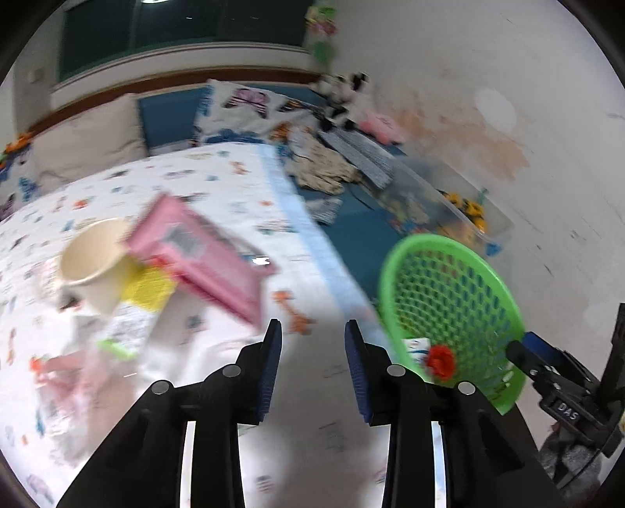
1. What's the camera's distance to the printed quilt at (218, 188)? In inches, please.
13.1 in
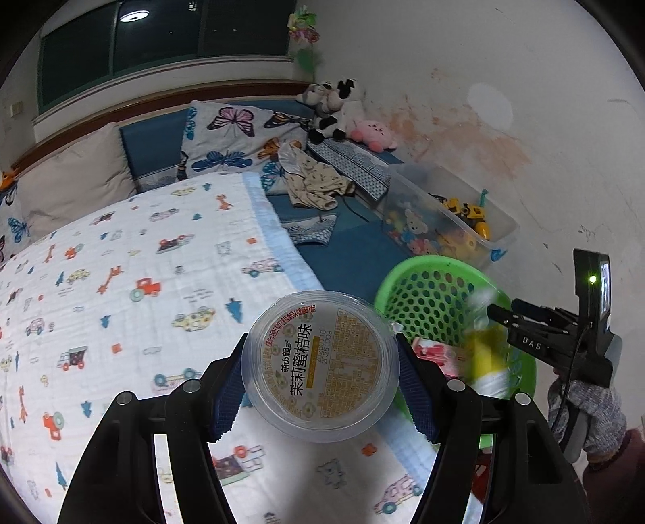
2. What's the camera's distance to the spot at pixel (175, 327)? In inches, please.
8.8 in
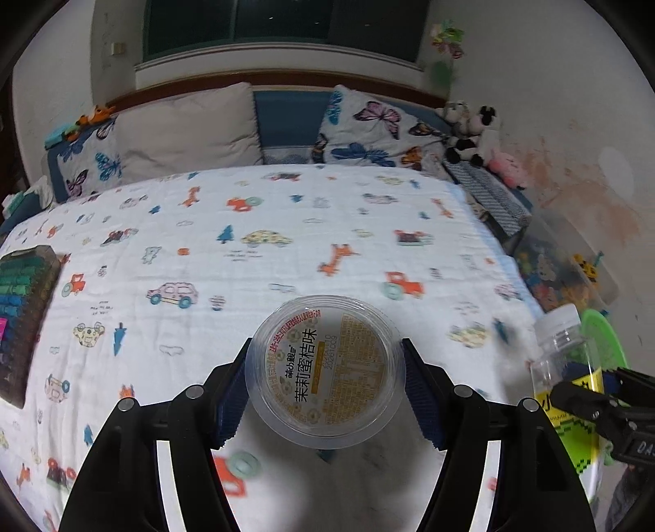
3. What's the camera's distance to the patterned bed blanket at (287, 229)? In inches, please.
10.8 in
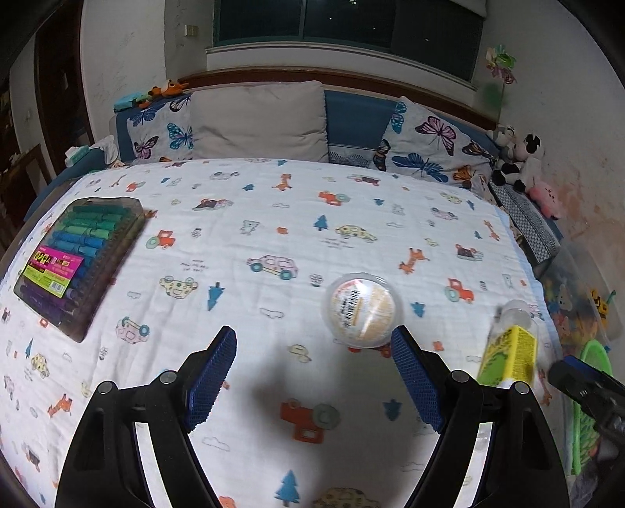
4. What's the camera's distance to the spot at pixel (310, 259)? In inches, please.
10.3 in
